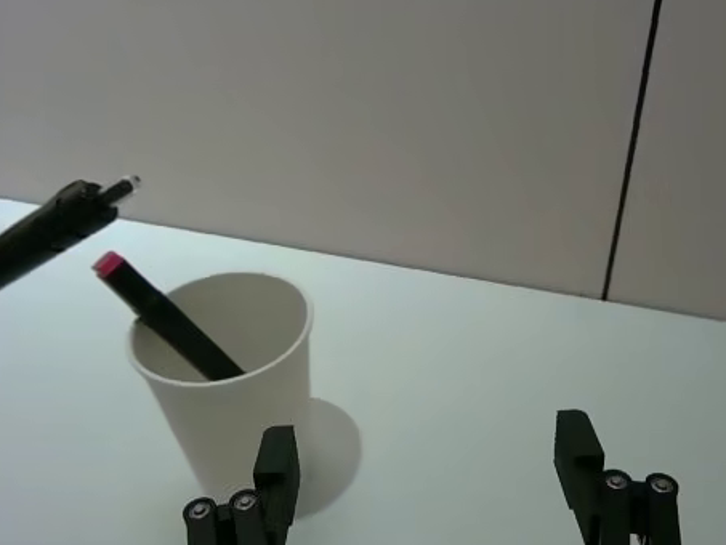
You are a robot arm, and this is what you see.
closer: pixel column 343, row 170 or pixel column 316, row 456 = Pixel column 316, row 456.
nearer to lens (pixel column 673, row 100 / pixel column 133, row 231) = Pixel column 673, row 100.
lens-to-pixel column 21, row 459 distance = 0.410 m.
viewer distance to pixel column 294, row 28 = 0.458 m.
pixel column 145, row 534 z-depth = 0.361 m.
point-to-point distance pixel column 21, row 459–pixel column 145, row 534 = 0.107 m.
